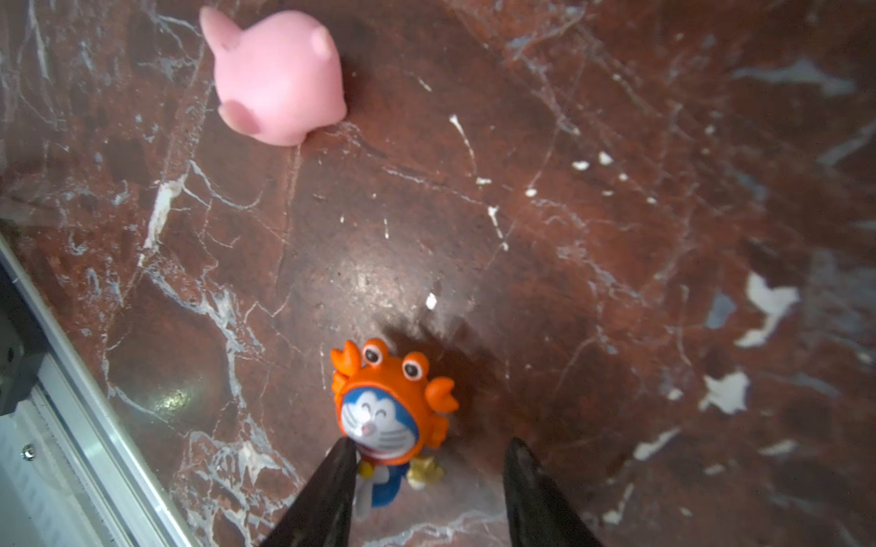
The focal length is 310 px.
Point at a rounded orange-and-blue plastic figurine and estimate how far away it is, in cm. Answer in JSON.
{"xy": [390, 403], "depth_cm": 8.5}
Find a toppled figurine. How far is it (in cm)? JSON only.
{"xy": [278, 61], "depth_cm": 9.0}
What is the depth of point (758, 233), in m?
0.076
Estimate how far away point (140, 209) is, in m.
0.154
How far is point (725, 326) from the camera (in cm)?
7.9
